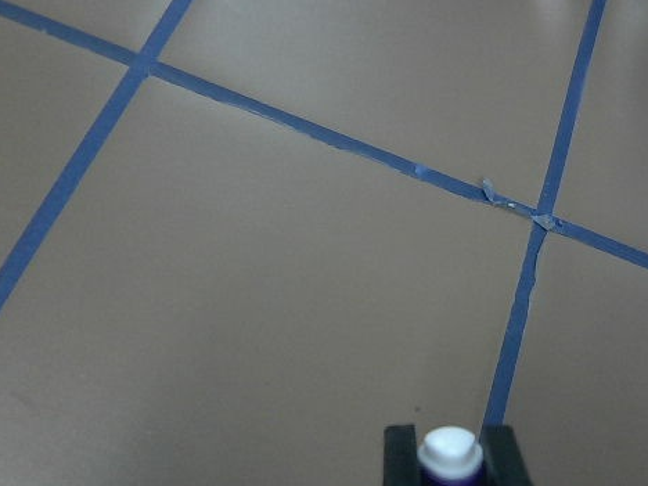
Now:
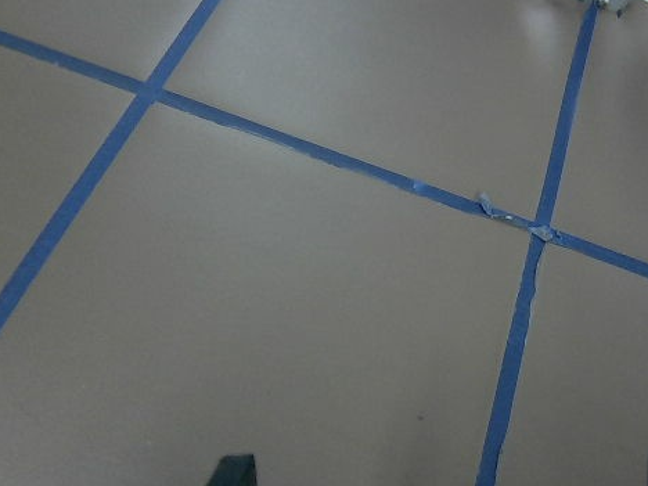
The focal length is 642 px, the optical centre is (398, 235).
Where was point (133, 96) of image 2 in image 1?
[126, 68]
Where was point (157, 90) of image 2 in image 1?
[150, 62]
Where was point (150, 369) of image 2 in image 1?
[148, 358]
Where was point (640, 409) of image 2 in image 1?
[631, 401]
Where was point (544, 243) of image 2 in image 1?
[546, 231]
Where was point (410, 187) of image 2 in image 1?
[412, 171]
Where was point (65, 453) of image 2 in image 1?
[66, 443]
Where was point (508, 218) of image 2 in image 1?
[511, 205]
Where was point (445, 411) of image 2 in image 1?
[441, 403]
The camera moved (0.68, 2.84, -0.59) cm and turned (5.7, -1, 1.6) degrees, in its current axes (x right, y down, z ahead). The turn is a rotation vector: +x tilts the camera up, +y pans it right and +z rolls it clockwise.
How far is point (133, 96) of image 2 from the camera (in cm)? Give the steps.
In image 1: (126, 68)
Lens distortion: small
Corrected for the turn = (126, 68) rotated by (-5.7, 1, -1.6) degrees = (141, 143)
Disparity in y = 143 − 96 = 47 px
Pixels from centre = 143 − 235 = -92 px
Depth = (focal length × move down − pixels from centre × move ahead) ÷ disparity = (642 × 2.84 − (-92) × (-0.59)) ÷ 47 = (1823.28 − 54.28) ÷ 47 = 1769 ÷ 47 = 37.6 cm
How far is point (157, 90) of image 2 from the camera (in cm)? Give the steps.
In image 1: (150, 62)
Lens distortion: small
Corrected for the turn = (150, 62) rotated by (-5.7, 1, -1.6) degrees = (164, 136)
Disparity in y = 136 − 90 = 46 px
Pixels from centre = 136 − 235 = -99 px
Depth = (focal length × move down − pixels from centre × move ahead) ÷ disparity = (642 × 2.84 − (-99) × (-0.59)) ÷ 46 = (1823.28 − 58.41) ÷ 46 = 1764.87 ÷ 46 = 38.4 cm
